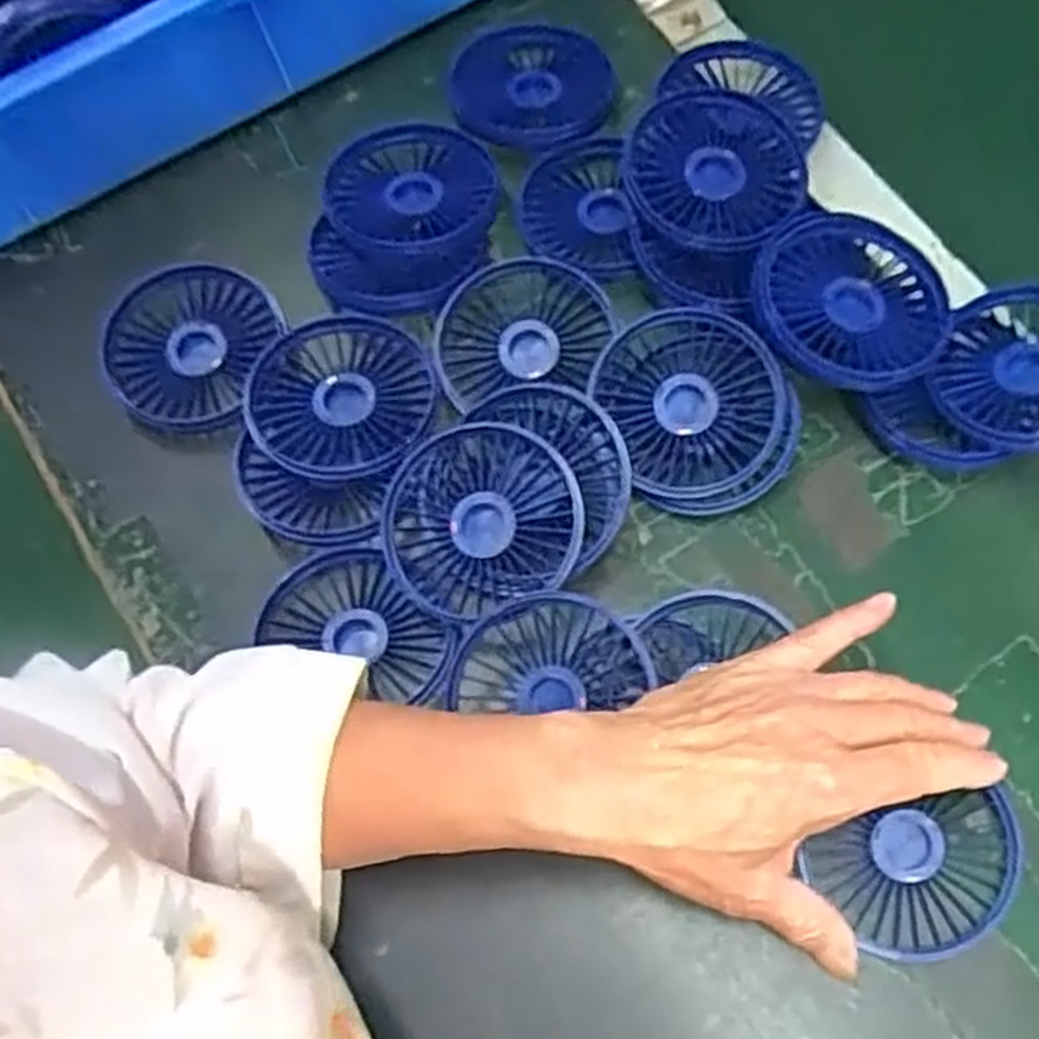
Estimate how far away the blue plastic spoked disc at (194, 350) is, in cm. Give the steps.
Endpoints: (102, 333), (283, 333)
Actual size ~ 9.0 cm
Size in the image = 283 - 102 = 181 px
Focal length ~ 1010 px
Distance from the camera = focal length * actual size / size in the image = 1010 * 9.0 / 181 = 50.2 cm
